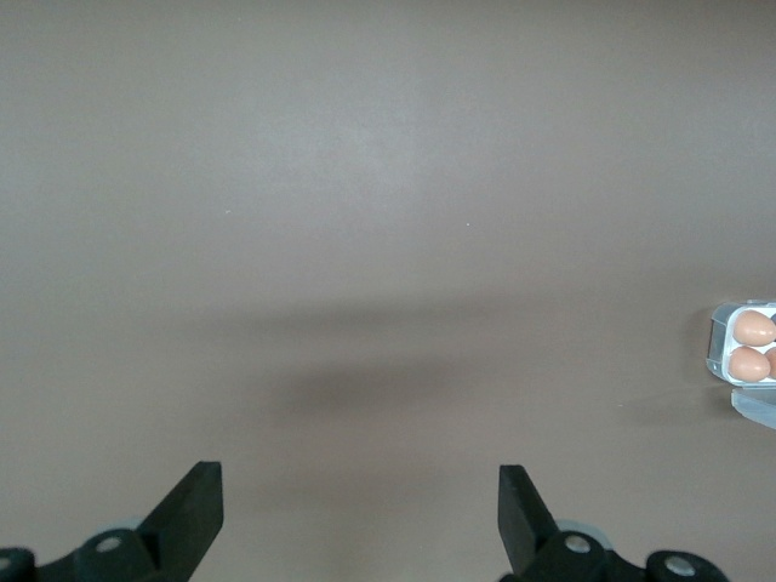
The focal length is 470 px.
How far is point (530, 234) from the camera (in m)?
0.560
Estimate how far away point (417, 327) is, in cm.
56.9
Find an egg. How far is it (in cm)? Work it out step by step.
Location: (753, 327)
Endpoints: (754, 311), (754, 346)
Span in pixels = 346 - 311 = 35 px
Actual span ~ 4.2 cm
Depth = focal length * actual span / span in pixels = 470 * 4.2 / 35 = 56.4 cm
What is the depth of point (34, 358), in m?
0.545
